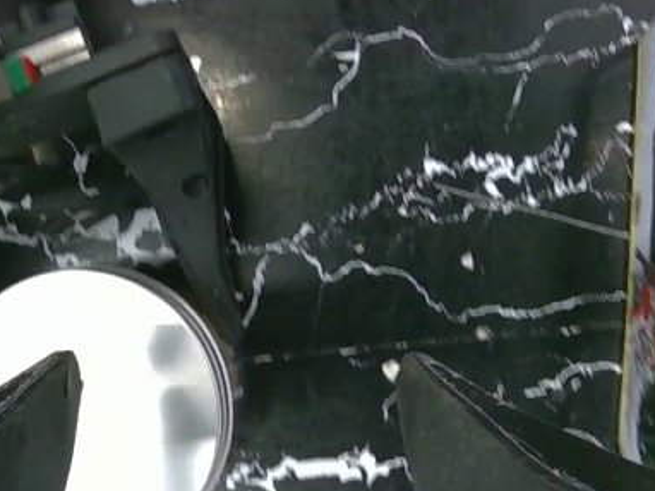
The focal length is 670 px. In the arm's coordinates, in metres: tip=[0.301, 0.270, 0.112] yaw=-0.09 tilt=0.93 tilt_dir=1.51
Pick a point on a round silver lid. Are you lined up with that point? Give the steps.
Round silver lid: pixel (153, 442)
Where the gripper would land if lowered vertically: (251, 351)
Offset right in the picture ≈ -0.024 m
Offset up in the picture ≈ -0.021 m
Picture right, in the arm's axes = (cos(yaw), sin(yaw)) = (cos(-0.09), sin(-0.09)) = (0.996, -0.090)
Picture up, in the arm's axes = (-sin(yaw), cos(yaw)) = (0.090, 0.996)
Move = offset right · picture right + offset up · picture up = -0.024 · (0.996, -0.090) + (-0.021) · (0.090, 0.996) = (-0.026, -0.019) m
Target = tip + move = (0.301, 0.270) + (-0.026, -0.019) = (0.275, 0.251) m
Distance to move = √((-0.026)² + (-0.019)²) = 0.032 m
Lined up (within 0.02 m)? 0.032 ≥ 0.02, so no
